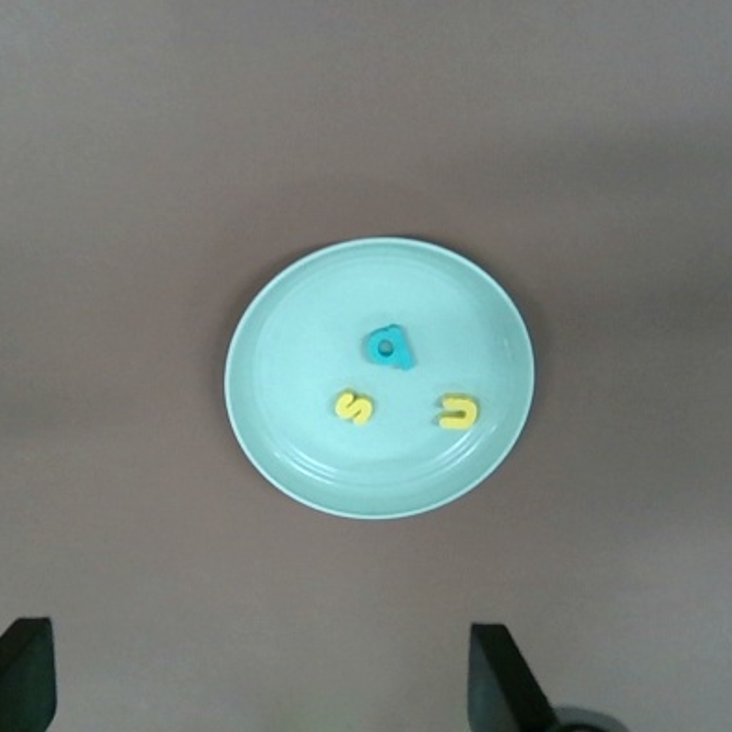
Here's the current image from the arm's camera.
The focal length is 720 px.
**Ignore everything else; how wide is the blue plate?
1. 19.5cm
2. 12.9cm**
1

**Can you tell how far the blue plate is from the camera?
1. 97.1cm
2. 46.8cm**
2

